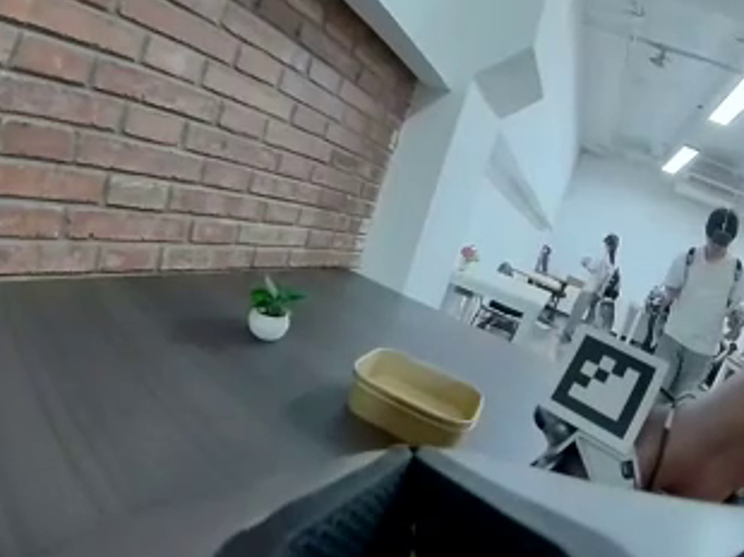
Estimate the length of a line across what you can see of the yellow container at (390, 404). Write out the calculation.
Physical span: about 14.9 cm
Edges: (356, 375), (471, 429)
Apparent span = sqrt((471 - 356)^2 + (429 - 375)^2) = 127 px
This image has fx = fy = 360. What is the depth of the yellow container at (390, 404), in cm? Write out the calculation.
Depth = focal length * physical span / apparent span = 360 * 14.9 / 127 = 42.2 cm
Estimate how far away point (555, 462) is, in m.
0.20
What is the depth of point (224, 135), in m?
0.65
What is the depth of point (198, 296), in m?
0.60
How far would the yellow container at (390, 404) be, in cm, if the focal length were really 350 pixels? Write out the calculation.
Depth = focal length * physical span / apparent span = 350 * 14.9 / 127 = 41.1 cm
